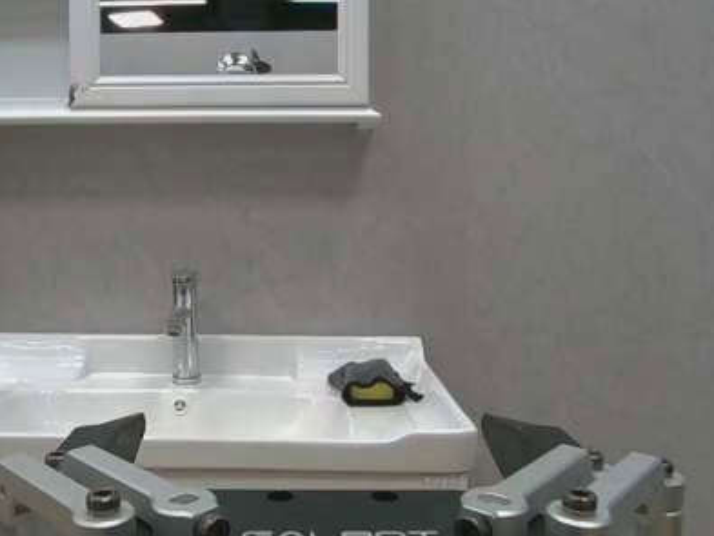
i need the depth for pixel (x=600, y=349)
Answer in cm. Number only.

115.5

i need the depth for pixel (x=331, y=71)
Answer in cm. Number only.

101.7

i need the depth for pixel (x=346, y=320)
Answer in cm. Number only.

111.6

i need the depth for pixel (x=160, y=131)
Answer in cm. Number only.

105.6

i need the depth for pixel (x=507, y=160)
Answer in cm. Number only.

111.0

